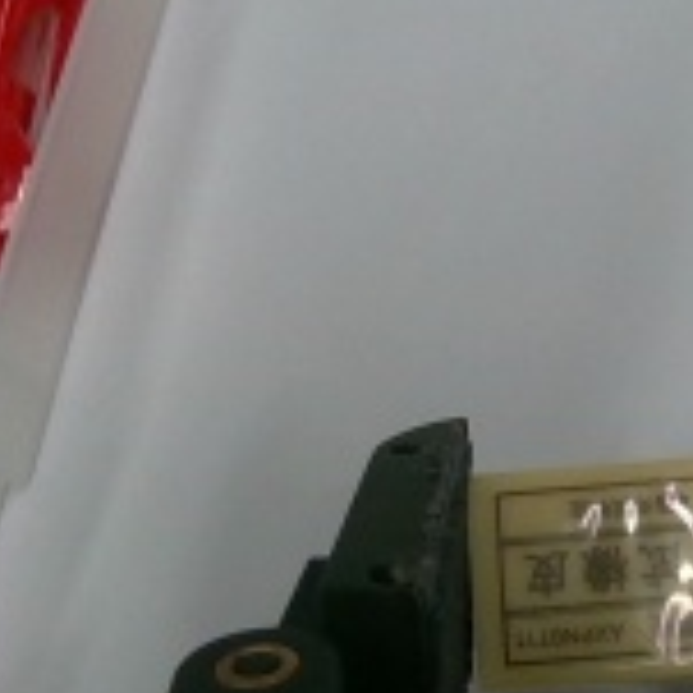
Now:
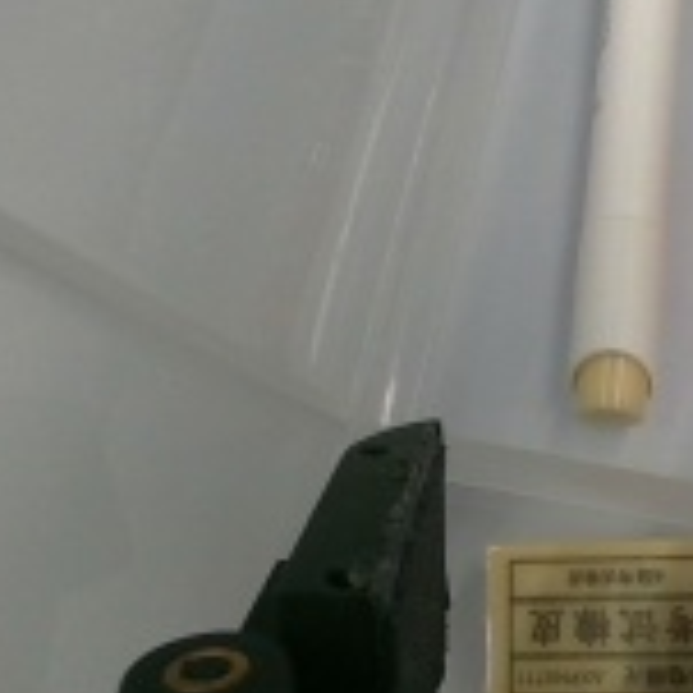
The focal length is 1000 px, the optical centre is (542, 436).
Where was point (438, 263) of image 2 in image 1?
out of view
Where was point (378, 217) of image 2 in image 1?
out of view
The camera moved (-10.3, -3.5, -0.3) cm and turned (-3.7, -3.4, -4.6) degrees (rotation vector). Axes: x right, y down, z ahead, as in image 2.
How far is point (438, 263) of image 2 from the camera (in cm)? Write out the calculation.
Same point in image 1: out of view, so can't triangulate
Depth by eye: about 15.9 cm
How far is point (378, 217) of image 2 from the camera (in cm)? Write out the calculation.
Same point in image 1: out of view, so can't triangulate
Depth by eye: about 16.2 cm
